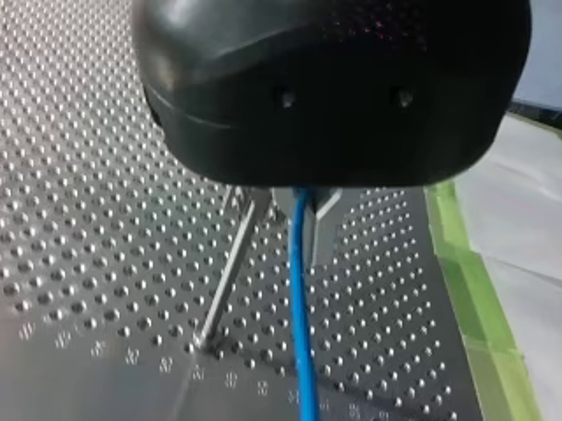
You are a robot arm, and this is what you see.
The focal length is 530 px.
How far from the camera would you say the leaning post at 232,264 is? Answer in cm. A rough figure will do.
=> Approx. 29 centimetres.
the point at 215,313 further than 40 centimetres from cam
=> No.
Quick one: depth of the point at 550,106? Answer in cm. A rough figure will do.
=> Approx. 91 centimetres.
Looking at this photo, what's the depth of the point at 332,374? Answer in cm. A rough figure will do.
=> Approx. 35 centimetres.
